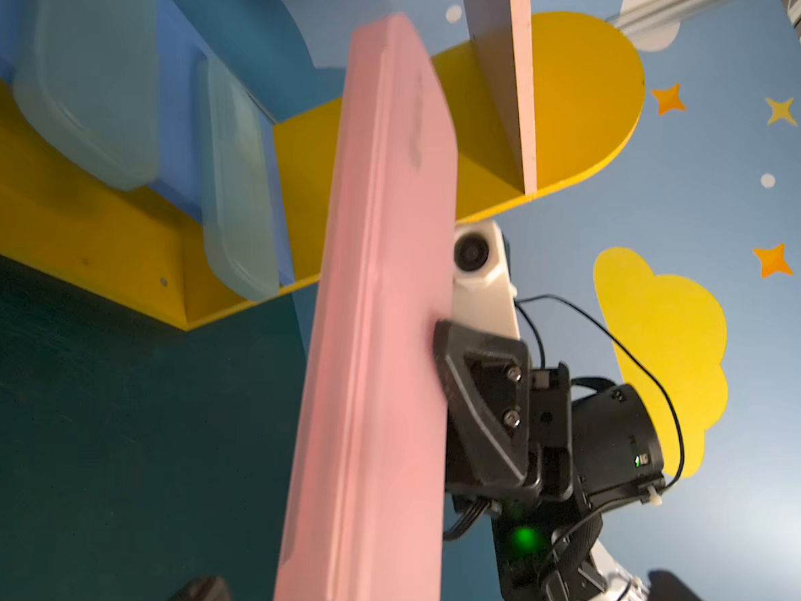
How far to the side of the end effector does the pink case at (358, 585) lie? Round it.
About 0.02 m to the left.
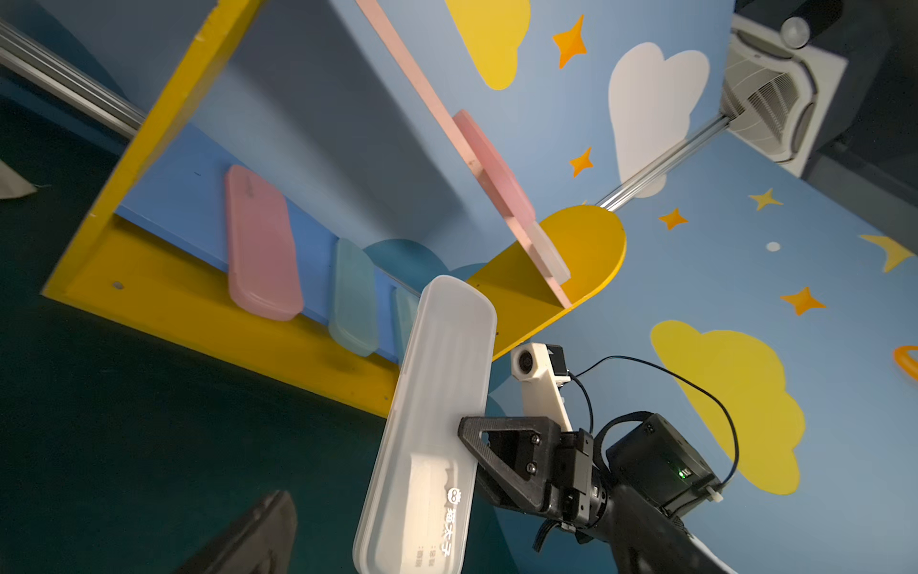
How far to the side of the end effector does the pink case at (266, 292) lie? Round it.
About 0.20 m to the left.
